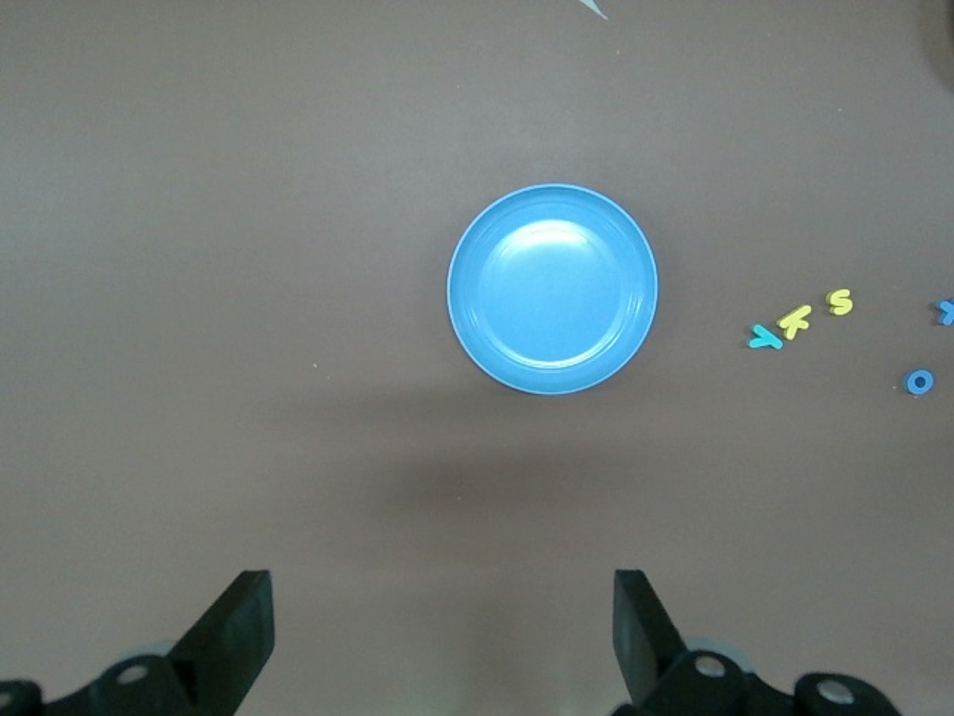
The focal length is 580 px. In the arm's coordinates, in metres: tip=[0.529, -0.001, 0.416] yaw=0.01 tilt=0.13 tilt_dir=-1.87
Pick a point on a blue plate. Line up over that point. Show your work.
Blue plate: pixel (552, 279)
Where the gripper would land: (487, 341)
Offset right in the image ≈ 0.064 m
Offset up in the image ≈ 0.058 m
Image right, in the arm's axes = (cos(yaw), sin(yaw)) = (cos(0.01), sin(0.01)) = (1.000, 0.010)
Image up, in the arm's axes = (-sin(yaw), cos(yaw)) = (-0.010, 1.000)
Move = offset right × image right + offset up × image up = 0.064 × (1.000, 0.010) + 0.058 × (-0.010, 1.000) = (0.063, 0.059) m
New position = tip + move = (0.529, -0.001) + (0.063, 0.059) = (0.592, 0.058) m
Distance to move = √(0.063² + 0.059²) = 0.086 m
Lined up to begin with (within 0.02 m)? 0.086 ≥ 0.02, so no
